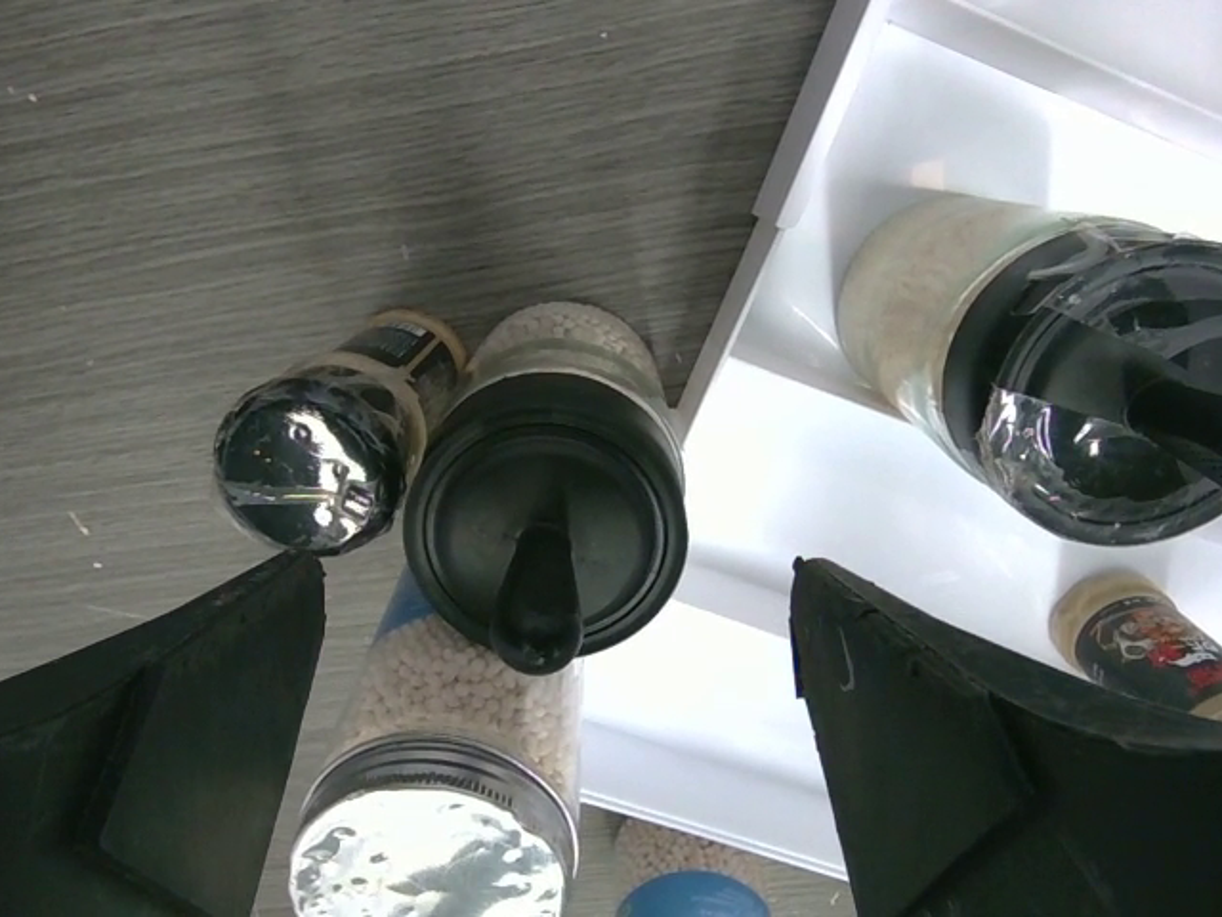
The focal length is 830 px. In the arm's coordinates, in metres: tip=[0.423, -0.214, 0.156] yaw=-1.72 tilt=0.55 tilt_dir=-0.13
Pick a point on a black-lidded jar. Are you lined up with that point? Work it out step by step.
Black-lidded jar: pixel (543, 505)
Spot straight below the gripper: (555, 545)
Offset right in the image: about -0.003 m
Offset up in the image: about 0.002 m
Image right, in the arm's axes = (cos(yaw), sin(yaw)) = (cos(-1.72), sin(-1.72)) = (-0.149, -0.989)
Image up, in the arm's axes = (-sin(yaw), cos(yaw)) = (0.989, -0.149)
Move = offset right * image right + offset up * image up = -0.003 * (-0.149, -0.989) + 0.002 * (0.989, -0.149) = (0.002, 0.003) m
Goal = tip + move = (0.423, -0.214) + (0.002, 0.003) = (0.425, -0.211) m
Distance to move = sqrt(0.002^2 + 0.003^2) = 0.004 m
Lined up (within 0.02 m)? 0.004 < 0.02, so yes
